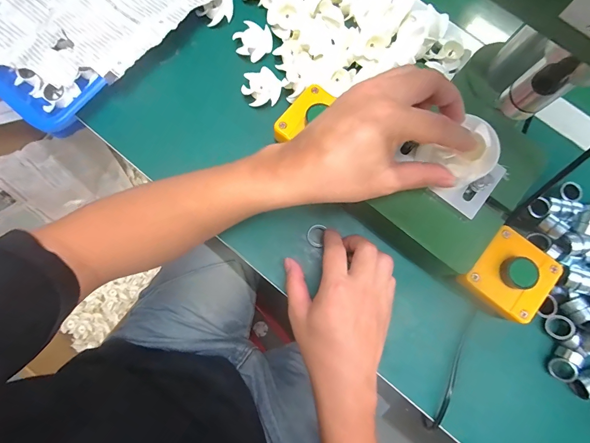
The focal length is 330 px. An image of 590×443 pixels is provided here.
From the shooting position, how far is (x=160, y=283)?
0.51m

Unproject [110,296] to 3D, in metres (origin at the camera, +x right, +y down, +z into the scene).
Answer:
(-0.496, 0.202, 0.879)

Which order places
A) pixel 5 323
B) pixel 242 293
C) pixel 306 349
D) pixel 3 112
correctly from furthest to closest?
pixel 3 112, pixel 242 293, pixel 306 349, pixel 5 323

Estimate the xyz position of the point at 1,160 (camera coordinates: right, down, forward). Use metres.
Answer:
(-0.634, -0.132, 0.706)

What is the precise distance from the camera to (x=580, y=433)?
12.84 inches

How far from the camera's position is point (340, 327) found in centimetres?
27.3

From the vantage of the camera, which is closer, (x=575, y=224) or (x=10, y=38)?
(x=575, y=224)

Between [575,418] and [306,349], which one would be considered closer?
[306,349]

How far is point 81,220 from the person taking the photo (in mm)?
286

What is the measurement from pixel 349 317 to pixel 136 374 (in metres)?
0.30

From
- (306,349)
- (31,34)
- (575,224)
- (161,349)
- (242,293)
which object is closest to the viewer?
(306,349)

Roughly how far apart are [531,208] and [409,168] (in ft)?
0.63

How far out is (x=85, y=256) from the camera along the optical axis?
0.934 feet

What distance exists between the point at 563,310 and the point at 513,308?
8.9 centimetres

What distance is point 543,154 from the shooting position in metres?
0.32

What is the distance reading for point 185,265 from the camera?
51.2cm

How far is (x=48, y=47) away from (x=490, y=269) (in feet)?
1.67

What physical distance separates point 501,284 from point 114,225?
0.35 metres

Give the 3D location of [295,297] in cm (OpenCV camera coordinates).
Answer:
(0.1, 7.2, 31.0)

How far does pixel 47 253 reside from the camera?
0.25 metres

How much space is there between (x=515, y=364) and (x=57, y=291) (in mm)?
429

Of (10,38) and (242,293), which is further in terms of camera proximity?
(242,293)

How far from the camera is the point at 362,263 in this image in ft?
0.97
